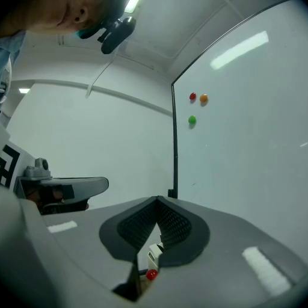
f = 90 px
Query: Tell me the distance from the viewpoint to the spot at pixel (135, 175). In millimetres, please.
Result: 846
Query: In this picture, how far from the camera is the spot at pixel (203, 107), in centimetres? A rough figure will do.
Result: 23
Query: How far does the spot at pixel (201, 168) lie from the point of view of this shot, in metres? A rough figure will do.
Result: 0.22
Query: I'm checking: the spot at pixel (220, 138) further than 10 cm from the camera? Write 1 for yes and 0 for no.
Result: 1
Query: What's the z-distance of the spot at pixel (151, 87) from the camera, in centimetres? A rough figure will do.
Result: 118
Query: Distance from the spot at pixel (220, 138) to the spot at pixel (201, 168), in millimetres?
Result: 90
